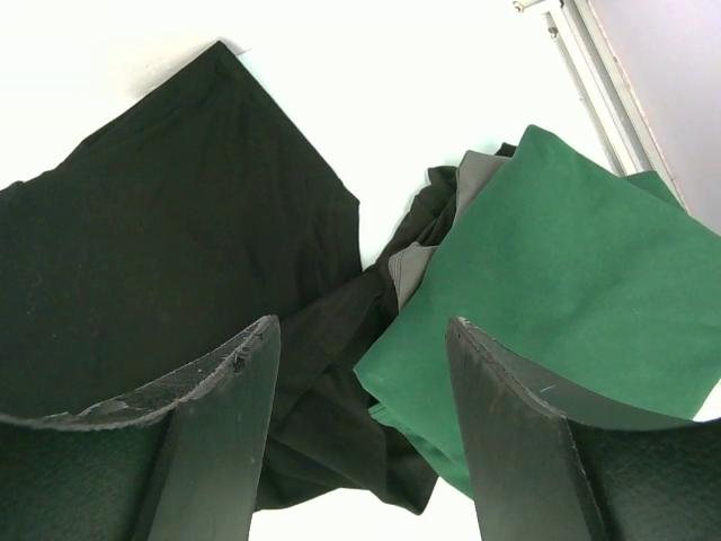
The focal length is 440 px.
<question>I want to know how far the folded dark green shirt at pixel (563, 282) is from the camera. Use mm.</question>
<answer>roughly 262 mm</answer>
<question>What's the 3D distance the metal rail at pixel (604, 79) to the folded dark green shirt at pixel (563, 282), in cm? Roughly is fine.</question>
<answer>roughly 24 cm</answer>
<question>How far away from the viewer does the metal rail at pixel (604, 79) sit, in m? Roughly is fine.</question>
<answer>roughly 0.39 m</answer>
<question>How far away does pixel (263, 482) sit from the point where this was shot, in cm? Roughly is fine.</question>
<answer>roughly 36 cm</answer>
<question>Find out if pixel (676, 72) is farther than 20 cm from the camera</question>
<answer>yes</answer>
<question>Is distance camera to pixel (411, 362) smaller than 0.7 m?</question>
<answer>yes</answer>
